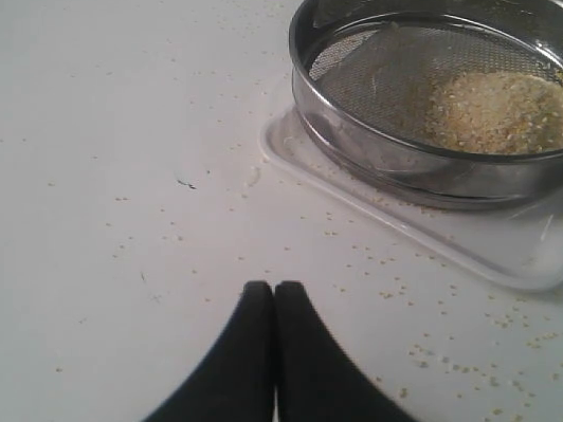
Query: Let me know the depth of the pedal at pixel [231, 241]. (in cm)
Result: not visible
Query: Find the white tray and give the pixel.
Result: [521, 257]
Query: Where in the image can you see the sieve?
Result: [447, 77]
Query: If I'm looking through this camera, how far away is the surface at [508, 414]? (in cm)
Result: 22.7
